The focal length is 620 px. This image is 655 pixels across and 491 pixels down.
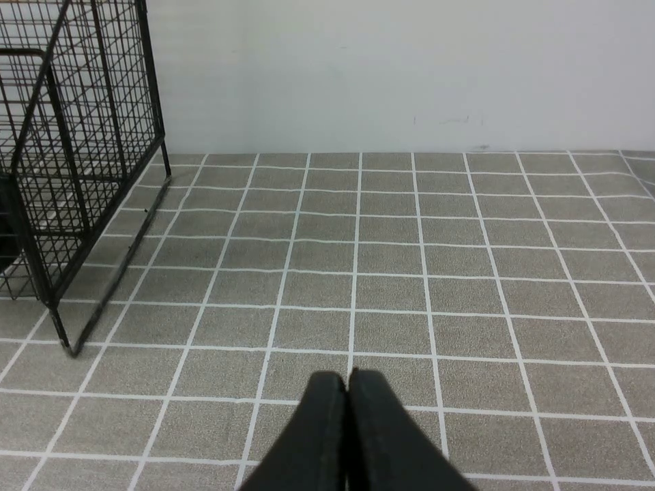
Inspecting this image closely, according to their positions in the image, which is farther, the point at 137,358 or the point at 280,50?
the point at 280,50

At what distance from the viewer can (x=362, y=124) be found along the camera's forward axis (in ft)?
1.895

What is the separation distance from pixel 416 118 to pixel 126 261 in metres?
0.295

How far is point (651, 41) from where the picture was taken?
0.539 metres

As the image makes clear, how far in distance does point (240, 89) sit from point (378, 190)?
154 mm

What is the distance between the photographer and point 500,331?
1.226 ft

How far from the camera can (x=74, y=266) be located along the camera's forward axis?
0.355m

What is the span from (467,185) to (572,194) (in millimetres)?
89

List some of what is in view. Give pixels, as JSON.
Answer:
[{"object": "rack", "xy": [82, 137]}]

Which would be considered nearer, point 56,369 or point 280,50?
point 56,369

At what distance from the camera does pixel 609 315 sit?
39.1cm

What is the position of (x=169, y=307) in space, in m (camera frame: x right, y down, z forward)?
(-0.098, 0.038, 0.384)

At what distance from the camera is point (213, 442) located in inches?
11.60

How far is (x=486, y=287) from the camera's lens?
0.412 metres

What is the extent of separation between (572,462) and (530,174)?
327 millimetres

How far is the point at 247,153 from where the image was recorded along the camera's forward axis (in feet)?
1.929

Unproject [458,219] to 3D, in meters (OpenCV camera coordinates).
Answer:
(0.104, -0.021, 0.491)

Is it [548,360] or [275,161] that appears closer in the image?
[548,360]
